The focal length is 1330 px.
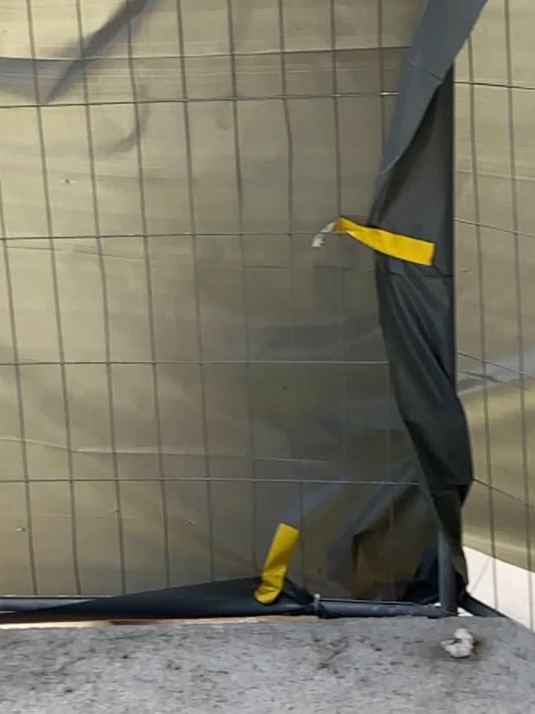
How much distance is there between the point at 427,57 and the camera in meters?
2.58

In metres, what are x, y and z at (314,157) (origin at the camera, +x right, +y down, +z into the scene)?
(0.10, -0.42, 2.76)

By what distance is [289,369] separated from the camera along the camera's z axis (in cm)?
302

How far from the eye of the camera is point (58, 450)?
3.25 metres

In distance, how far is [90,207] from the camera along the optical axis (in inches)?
117

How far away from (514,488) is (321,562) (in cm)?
51

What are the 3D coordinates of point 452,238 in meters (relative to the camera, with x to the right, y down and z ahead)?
(0.39, -0.25, 2.80)

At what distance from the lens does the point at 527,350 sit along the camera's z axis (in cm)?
314

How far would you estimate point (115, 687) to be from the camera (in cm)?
273

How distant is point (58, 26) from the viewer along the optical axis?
2758 mm

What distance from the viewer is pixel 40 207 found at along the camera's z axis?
3.01 meters

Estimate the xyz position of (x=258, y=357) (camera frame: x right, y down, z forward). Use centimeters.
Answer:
(-2, 0, 303)

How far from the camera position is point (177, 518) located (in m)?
3.22
